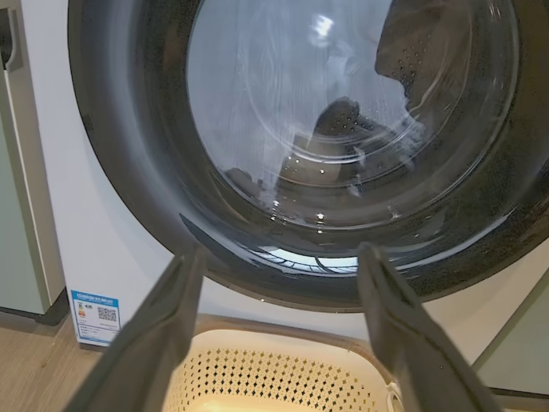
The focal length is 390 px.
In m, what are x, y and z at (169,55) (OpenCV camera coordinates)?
(-0.095, -0.136, 0.352)

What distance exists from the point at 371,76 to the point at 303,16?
0.274ft

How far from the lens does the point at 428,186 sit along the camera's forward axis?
1.328 feet

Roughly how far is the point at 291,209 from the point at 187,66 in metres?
0.190

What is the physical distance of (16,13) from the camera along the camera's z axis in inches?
14.25

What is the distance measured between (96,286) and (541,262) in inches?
22.45

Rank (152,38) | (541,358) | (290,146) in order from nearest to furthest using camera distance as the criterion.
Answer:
(152,38), (290,146), (541,358)

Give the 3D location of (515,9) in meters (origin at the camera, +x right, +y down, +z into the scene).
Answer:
(0.194, -0.158, 0.302)

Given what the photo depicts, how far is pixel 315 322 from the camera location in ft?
1.792

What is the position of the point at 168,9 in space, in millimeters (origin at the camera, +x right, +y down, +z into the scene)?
(-89, -165, 325)

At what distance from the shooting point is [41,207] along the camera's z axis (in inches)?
19.17

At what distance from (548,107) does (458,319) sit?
0.305 meters

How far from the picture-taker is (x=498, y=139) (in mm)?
356

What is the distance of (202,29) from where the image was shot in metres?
0.351

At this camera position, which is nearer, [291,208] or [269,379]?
[291,208]

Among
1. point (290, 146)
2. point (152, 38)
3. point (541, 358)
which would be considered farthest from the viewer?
point (541, 358)

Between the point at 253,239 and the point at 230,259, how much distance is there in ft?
0.118

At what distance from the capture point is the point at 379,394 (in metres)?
0.519

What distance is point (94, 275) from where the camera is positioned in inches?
20.86

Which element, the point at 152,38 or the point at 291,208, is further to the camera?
the point at 291,208

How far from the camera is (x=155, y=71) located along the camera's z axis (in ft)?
1.163

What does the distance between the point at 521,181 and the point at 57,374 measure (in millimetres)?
686

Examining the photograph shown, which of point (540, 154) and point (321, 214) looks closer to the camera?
point (540, 154)
